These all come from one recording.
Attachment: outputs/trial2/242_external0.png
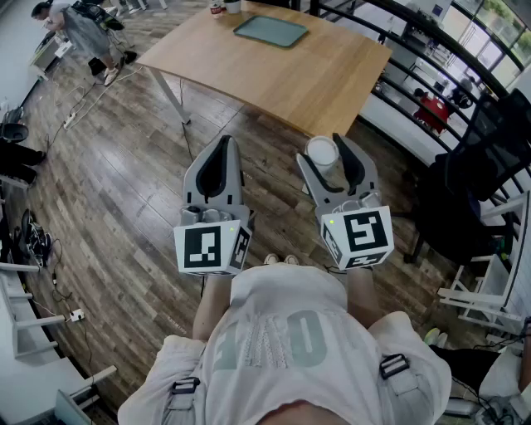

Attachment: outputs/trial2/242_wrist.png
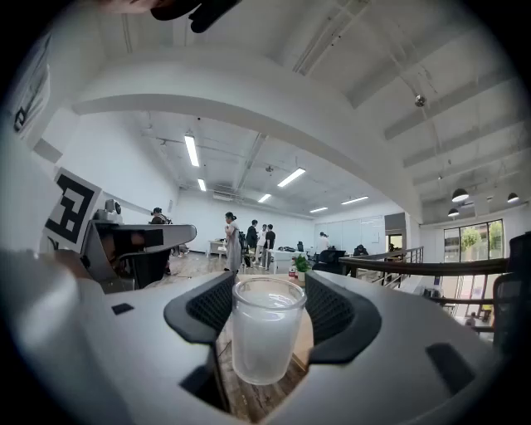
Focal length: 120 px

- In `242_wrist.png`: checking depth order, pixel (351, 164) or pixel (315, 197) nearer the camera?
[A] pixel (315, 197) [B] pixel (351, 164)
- B
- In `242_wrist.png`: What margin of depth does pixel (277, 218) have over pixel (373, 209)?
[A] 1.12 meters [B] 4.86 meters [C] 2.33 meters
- C
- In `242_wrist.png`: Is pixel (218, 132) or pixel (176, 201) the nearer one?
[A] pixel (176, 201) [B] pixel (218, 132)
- B
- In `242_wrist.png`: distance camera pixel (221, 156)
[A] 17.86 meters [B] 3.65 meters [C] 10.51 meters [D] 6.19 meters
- B
